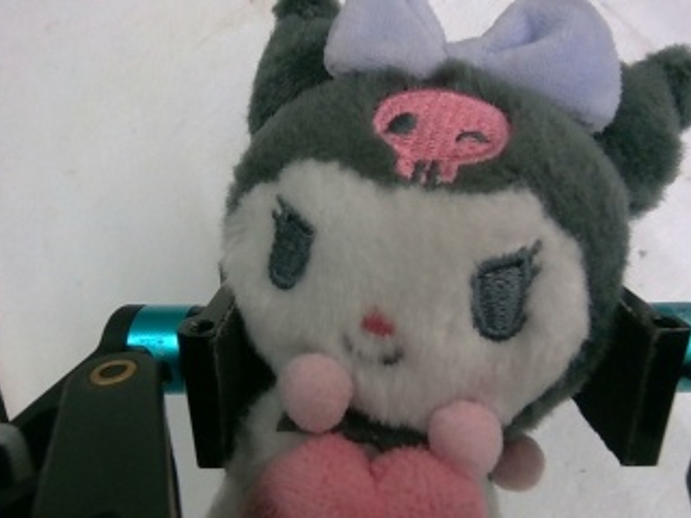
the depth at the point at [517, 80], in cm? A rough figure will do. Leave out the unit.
7
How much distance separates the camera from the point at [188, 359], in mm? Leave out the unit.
73
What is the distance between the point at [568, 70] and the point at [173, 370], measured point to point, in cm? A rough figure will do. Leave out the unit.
8
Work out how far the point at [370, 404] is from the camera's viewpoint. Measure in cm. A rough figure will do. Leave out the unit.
7
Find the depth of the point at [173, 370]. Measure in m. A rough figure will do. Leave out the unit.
0.08
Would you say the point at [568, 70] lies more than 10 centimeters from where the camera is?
No
